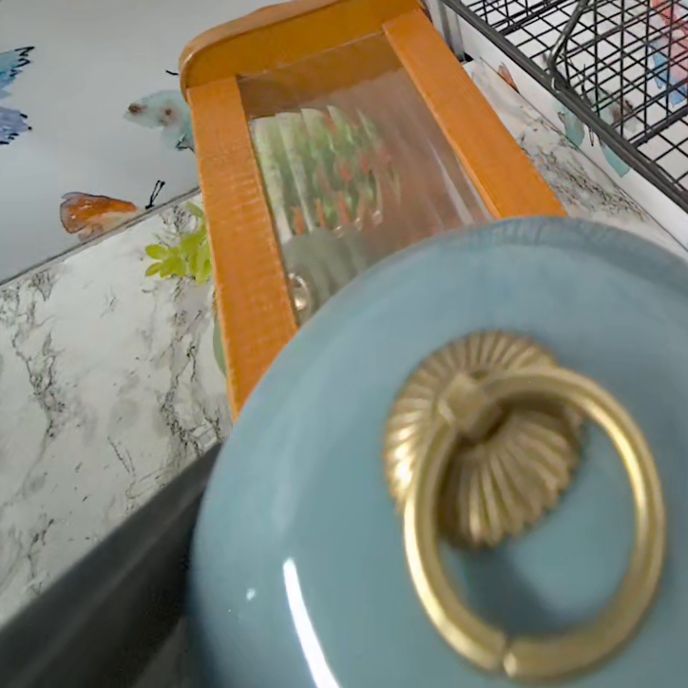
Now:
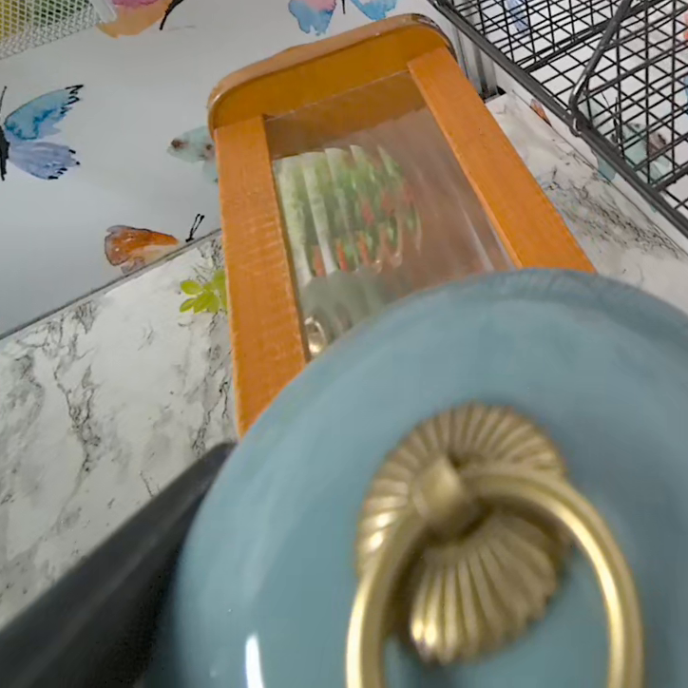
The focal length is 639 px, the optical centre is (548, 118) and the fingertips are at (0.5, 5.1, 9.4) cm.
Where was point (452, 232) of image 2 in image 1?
[432, 191]
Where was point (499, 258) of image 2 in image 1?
[480, 215]
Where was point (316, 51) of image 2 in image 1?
[290, 11]
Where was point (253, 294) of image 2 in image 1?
[236, 248]
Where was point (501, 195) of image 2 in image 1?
[480, 154]
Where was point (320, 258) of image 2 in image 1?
[300, 218]
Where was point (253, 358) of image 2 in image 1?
[241, 309]
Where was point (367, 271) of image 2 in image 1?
[348, 229]
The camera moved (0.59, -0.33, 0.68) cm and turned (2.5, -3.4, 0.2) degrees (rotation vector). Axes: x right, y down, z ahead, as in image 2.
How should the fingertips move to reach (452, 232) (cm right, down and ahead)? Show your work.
In image 1: (432, 191)
Lens distortion: small
With the camera's turn undone = (432, 191) rotated by (-2.5, 3.4, -0.2) degrees = (471, 219)
Disparity in x = 471 - 452 = 19 px
Pixels from centre = 471 - 548 = -77 px
Depth = (focal length * move right - pixels from centre * move ahead) / disparity = (639 * 0.59 - (-77) * 0.68) / 19 = (377.01 - (-52.36)) / 19 = 429.37 / 19 = 22.6 cm
Right of the camera ≈ -3.4 cm
Down from the camera ≈ 3.8 cm
Offset = (right, down, depth) - fingertips = (-3.4, 3.8, 22.6) - (0.5, 5.1, 9.4) = (-3.9, -1.3, 13.2) cm
Between the fingers? no
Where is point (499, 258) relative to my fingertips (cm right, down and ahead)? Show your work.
In image 1: (480, 215)
Lens distortion: small
With the camera's turn undone = (480, 215) rotated by (-2.5, 3.4, -0.2) degrees = (518, 243)
Disparity in x = 518 - 499 = 19 px
Pixels from centre = 518 - 548 = -30 px
Depth = (focal length * move right - pixels from centre * move ahead) / disparity = (639 * 0.59 - (-30) * 0.68) / 19 = (377.01 - (-20.4)) / 19 = 397.41 / 19 = 20.9 cm
Right of the camera ≈ -1.6 cm
Down from the camera ≈ 4.3 cm
Offset = (right, down, depth) - fingertips = (-1.6, 4.3, 20.9) - (0.5, 5.1, 9.4) = (-2.1, -0.8, 11.5) cm
Between the fingers? no
